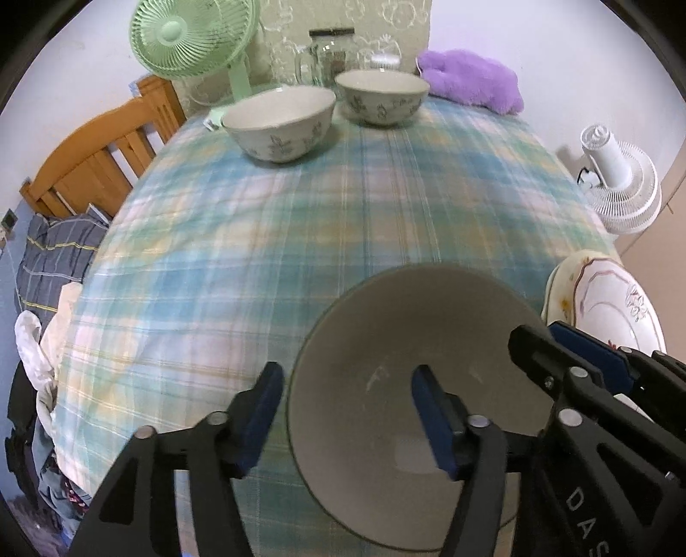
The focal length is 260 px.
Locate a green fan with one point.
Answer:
[193,34]

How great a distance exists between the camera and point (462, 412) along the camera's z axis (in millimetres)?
73

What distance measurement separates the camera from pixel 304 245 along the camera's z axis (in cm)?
21.3

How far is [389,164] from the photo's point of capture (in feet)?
0.857

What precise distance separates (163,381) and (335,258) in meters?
0.170

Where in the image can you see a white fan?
(621,184)

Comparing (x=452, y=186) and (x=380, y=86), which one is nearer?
(x=452, y=186)

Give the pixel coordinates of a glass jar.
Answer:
[331,54]

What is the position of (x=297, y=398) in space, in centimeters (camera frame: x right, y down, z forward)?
(-1.7, 3.5, 8.7)

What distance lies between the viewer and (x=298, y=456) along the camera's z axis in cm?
7.7

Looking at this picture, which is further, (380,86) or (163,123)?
(163,123)

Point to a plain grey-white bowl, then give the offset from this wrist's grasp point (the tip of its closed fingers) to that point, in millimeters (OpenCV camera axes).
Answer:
[407, 320], offset (28, -25, -14)

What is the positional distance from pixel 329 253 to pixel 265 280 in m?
0.056

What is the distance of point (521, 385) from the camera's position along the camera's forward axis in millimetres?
105

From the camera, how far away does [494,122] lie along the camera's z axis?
0.336m

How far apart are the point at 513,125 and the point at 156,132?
2.669 ft

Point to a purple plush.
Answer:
(472, 79)

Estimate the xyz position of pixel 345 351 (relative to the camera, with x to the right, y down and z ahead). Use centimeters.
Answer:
(0.0, 2.1, 10.5)

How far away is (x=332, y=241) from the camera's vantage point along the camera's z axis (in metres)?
0.214

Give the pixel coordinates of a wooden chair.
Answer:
(97, 157)

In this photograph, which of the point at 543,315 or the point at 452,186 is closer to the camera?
the point at 543,315

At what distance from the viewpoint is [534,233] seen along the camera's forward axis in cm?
21.8

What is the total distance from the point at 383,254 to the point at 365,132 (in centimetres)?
20.6
